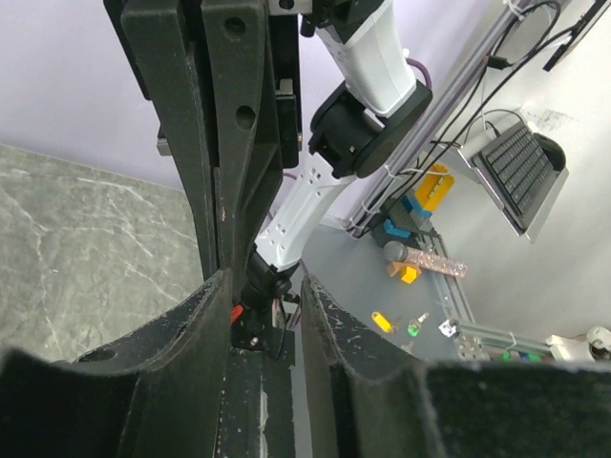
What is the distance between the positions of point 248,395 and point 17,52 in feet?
2.276

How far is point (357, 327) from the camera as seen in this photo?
9.5 centimetres

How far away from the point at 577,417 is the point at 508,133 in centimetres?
88.9

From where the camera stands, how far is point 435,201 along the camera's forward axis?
1039 mm

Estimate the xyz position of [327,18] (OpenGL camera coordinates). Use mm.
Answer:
(14, 138, -271)

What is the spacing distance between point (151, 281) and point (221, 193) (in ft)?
1.910

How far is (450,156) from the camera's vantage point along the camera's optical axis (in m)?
0.715

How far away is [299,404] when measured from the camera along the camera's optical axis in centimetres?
65.3

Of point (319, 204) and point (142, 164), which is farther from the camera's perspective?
point (142, 164)

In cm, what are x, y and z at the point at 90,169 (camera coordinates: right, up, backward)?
(-43.4, 12.0, -80.4)

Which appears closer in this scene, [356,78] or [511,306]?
[356,78]

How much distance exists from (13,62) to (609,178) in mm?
1506

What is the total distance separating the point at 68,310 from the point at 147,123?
38.5 centimetres

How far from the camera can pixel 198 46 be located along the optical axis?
6.14 inches

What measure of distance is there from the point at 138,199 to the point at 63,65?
27.0cm

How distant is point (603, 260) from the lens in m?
1.529

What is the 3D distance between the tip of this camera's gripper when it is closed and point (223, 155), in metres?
0.055

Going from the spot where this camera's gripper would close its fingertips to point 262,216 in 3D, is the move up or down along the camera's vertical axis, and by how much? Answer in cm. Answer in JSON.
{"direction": "up", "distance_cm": 2.5}

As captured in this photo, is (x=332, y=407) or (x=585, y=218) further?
(x=585, y=218)

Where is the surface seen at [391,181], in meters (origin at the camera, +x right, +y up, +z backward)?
(0.185, 0.102, -0.901)

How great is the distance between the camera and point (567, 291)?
1.659m

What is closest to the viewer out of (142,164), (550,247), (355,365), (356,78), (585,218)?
(355,365)

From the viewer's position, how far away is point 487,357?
2.996 ft

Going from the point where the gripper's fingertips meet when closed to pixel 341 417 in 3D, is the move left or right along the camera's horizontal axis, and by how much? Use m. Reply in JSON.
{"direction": "right", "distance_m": 0.019}

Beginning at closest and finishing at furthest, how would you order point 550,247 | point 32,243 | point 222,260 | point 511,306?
point 222,260
point 32,243
point 550,247
point 511,306

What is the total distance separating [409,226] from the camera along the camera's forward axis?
3.450 ft

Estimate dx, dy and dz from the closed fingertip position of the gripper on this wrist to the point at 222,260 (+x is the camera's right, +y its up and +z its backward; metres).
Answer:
(-0.021, 0.005, -0.028)
